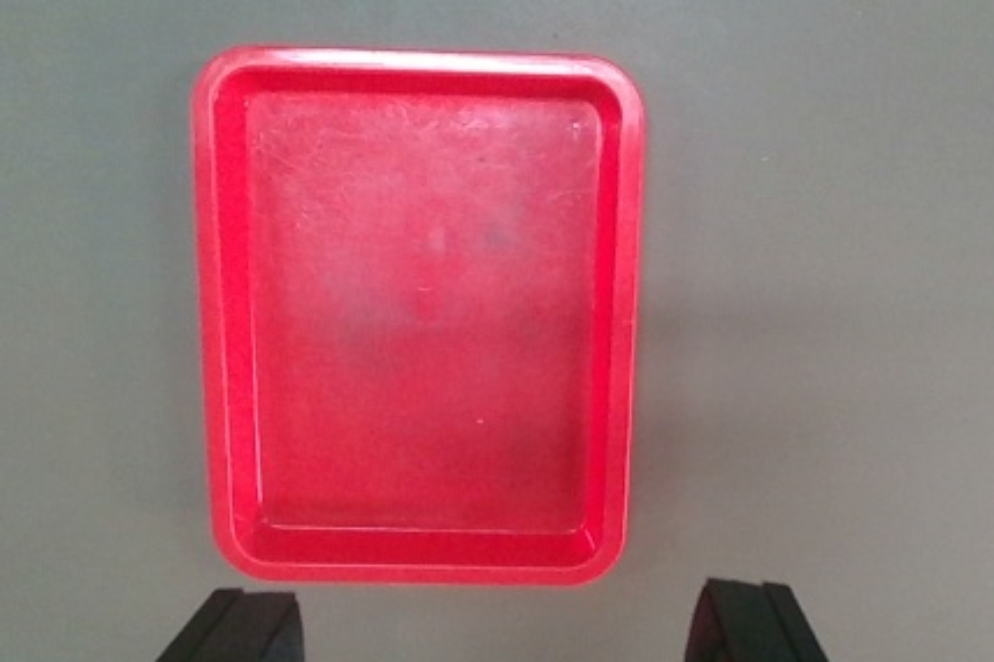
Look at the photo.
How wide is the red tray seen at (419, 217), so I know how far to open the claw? Around 26.2 cm across.
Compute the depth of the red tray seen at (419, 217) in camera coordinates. 56.4 cm.
